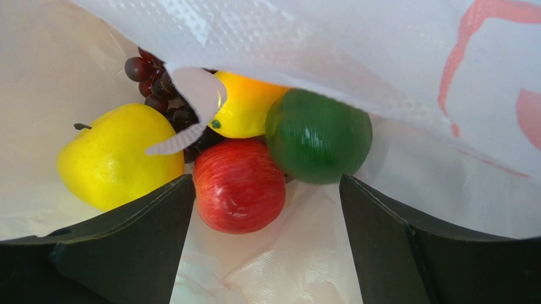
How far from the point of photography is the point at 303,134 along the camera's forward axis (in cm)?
16.2

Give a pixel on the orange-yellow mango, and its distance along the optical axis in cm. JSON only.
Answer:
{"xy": [244, 111], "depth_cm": 18.5}

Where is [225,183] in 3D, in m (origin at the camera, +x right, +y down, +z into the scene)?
(-0.029, 0.022, 0.188)

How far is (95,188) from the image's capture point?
165mm

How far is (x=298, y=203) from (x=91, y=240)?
0.16 meters

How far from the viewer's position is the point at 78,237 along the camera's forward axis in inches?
2.67

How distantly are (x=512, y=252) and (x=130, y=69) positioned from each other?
25.0 centimetres

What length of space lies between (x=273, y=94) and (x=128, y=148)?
100mm

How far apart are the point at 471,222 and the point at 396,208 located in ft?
0.59

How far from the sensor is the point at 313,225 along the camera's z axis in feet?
0.67

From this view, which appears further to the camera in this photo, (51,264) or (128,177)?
(128,177)

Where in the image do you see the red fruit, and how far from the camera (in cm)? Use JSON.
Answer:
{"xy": [240, 187], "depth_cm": 18.7}

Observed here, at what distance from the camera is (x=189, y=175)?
0.14m

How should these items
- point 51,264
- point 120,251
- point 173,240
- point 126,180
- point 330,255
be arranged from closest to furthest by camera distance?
point 51,264
point 120,251
point 173,240
point 126,180
point 330,255

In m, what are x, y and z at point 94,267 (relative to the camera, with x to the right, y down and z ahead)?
(-0.042, 0.028, 0.066)

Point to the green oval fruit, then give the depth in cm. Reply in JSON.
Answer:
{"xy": [318, 136], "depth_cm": 16.0}

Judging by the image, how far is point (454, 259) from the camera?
5.7 centimetres

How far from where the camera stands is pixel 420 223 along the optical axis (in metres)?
0.08

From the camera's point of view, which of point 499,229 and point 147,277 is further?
point 499,229

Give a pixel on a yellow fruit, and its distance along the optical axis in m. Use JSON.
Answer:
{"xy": [115, 161], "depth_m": 0.166}

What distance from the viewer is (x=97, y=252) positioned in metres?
0.07
